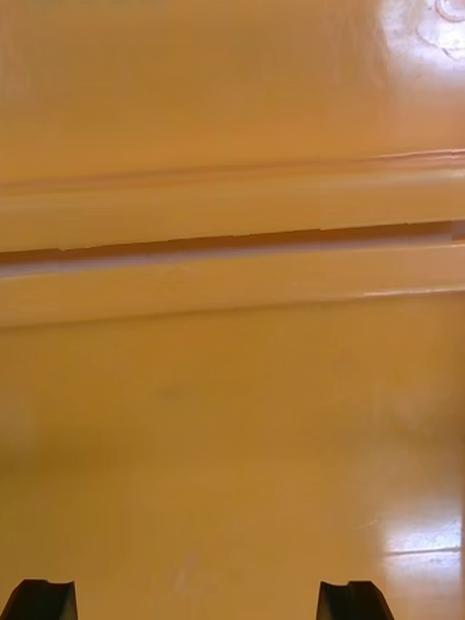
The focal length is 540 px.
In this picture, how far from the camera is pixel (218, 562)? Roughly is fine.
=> 251 millimeters
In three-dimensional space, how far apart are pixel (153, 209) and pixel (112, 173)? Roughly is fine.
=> 67 millimeters
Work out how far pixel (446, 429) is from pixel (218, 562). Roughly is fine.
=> 122 millimeters
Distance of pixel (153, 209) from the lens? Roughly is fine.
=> 149 millimeters
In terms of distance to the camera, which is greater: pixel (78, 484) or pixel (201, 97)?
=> Pixel (78, 484)
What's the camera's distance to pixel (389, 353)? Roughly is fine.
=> 233 millimeters
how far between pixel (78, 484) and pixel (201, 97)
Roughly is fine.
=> 172 millimeters
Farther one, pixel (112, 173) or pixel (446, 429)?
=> Pixel (446, 429)
